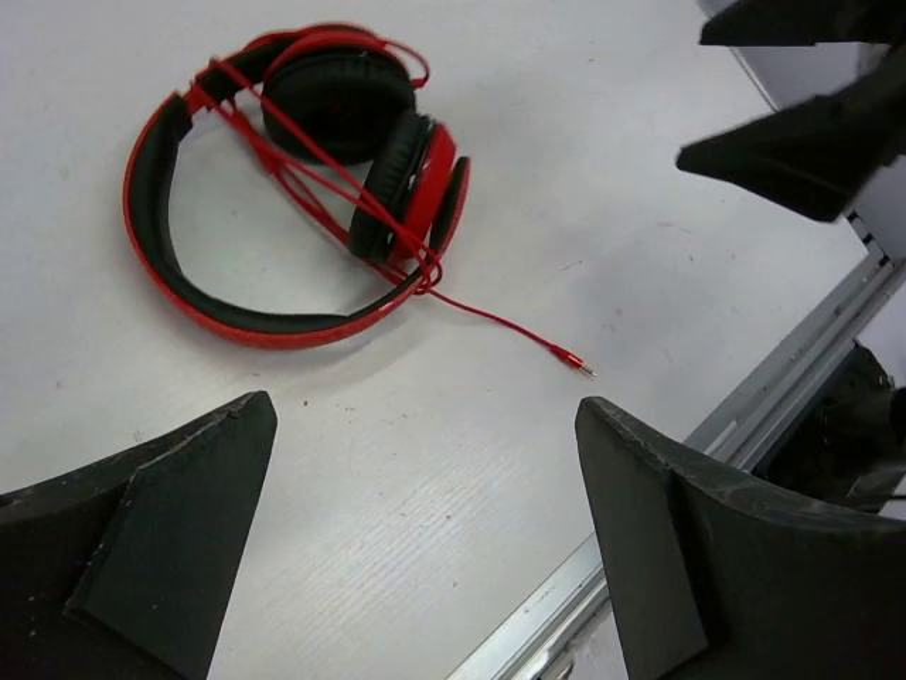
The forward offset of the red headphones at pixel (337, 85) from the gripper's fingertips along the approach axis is 22 cm.
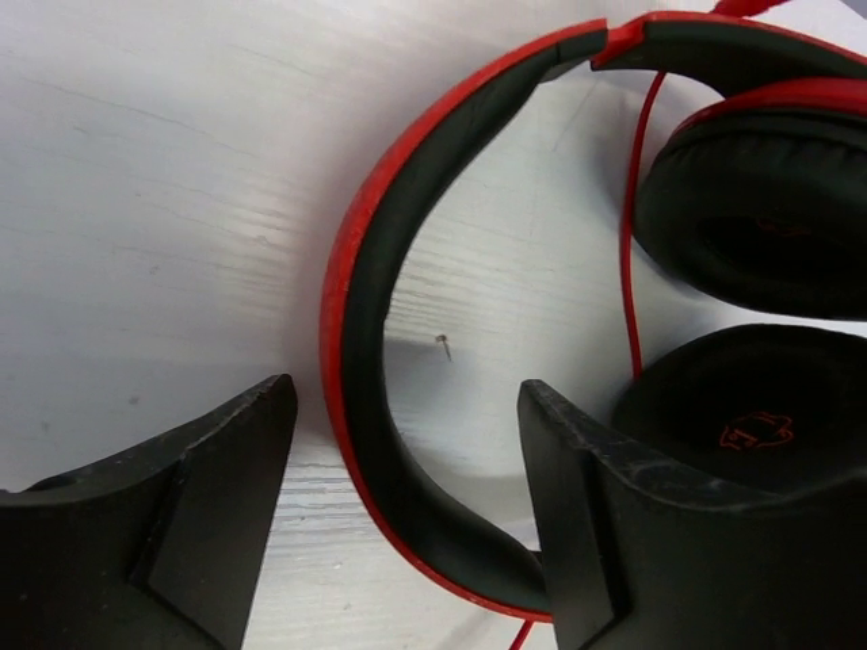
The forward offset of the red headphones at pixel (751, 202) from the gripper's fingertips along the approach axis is 4 cm.
